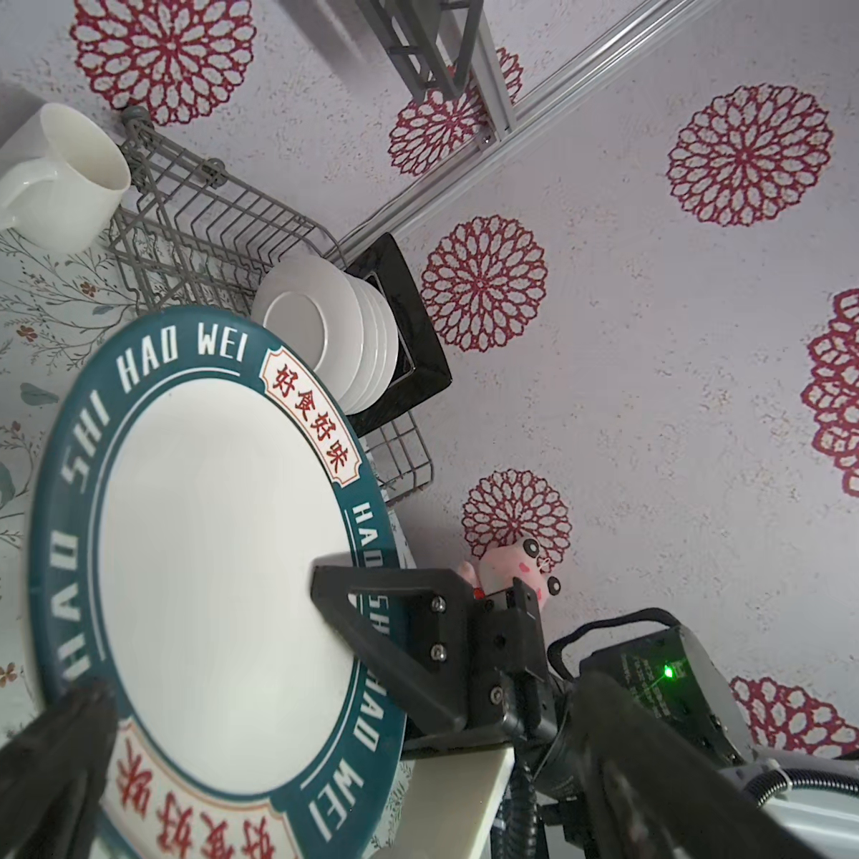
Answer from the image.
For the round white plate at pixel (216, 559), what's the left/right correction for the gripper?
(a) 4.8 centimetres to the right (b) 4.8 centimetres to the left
b
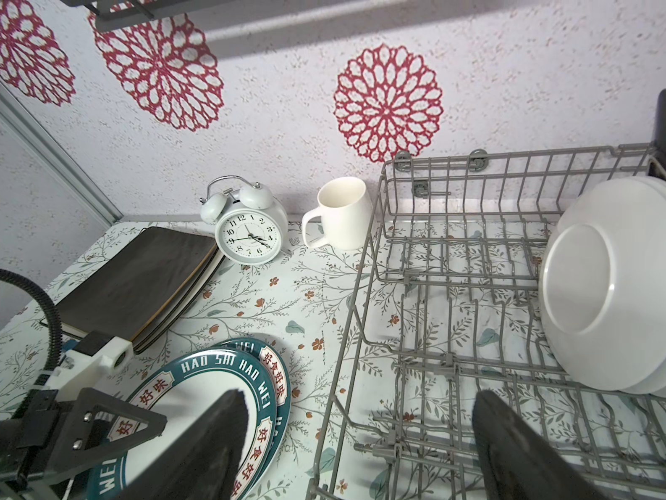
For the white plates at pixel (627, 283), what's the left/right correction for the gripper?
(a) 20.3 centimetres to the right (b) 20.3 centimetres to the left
a
